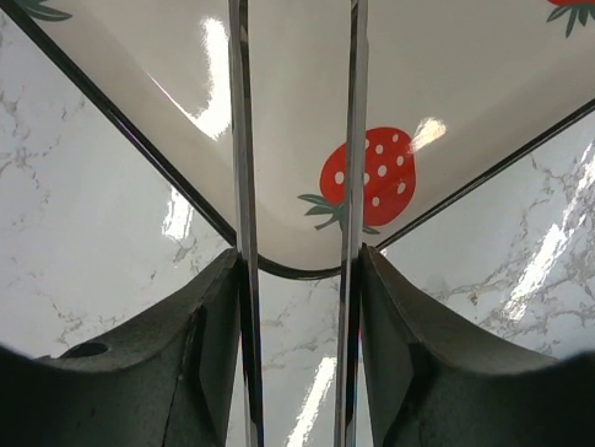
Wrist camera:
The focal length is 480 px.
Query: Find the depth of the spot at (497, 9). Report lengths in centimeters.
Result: 20.4 centimetres
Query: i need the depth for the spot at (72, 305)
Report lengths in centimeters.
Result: 28.1 centimetres
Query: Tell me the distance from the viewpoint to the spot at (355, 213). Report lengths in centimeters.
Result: 24.3 centimetres
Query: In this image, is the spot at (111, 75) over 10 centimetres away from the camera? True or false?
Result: True
